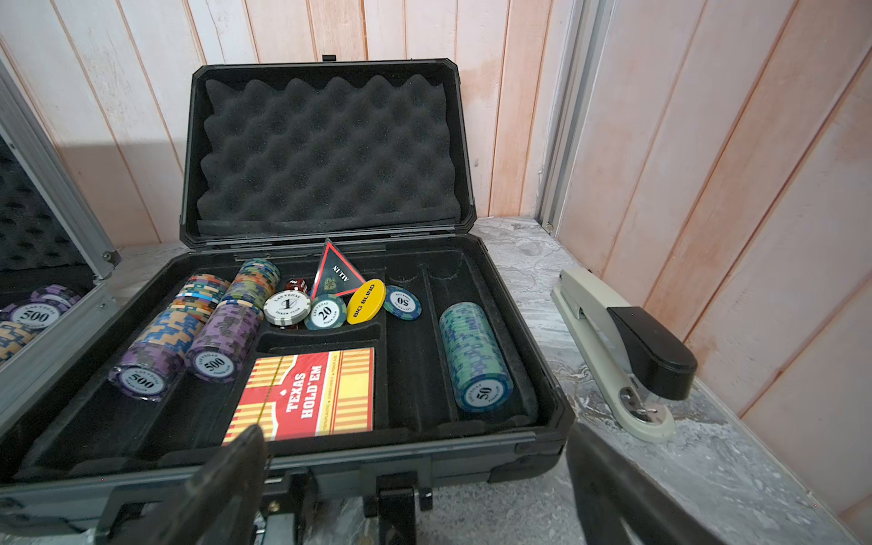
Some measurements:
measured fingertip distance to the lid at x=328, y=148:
36.6 cm.
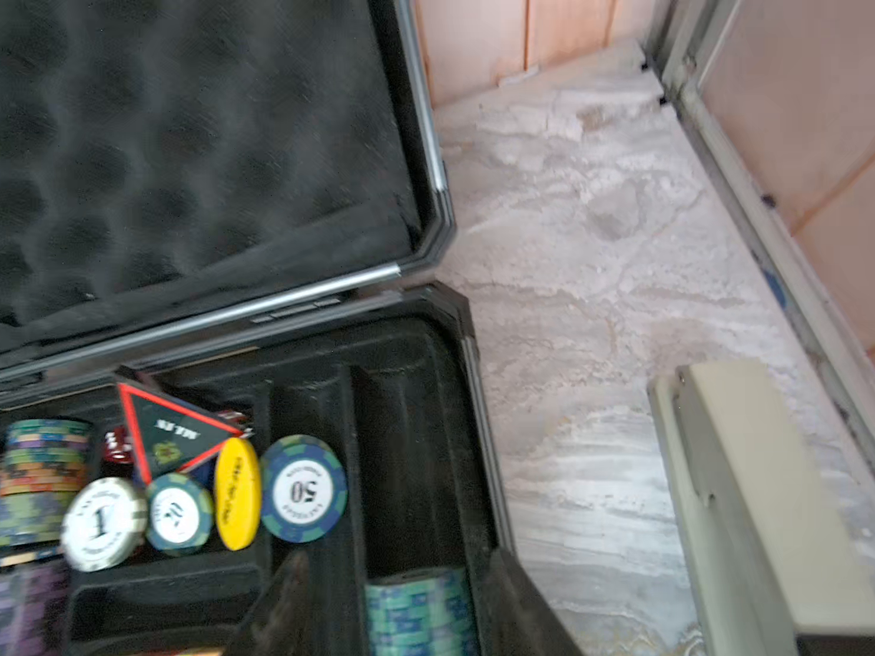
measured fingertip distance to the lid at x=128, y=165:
20.4 cm.
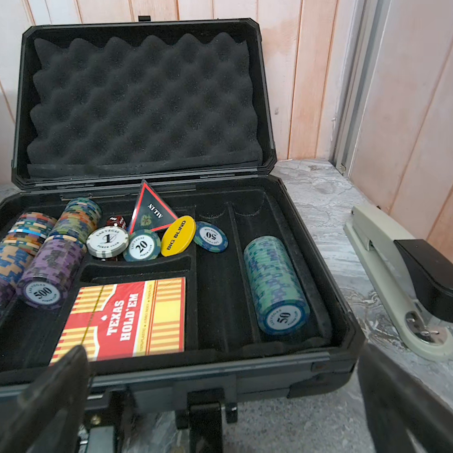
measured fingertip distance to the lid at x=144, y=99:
36.5 cm.
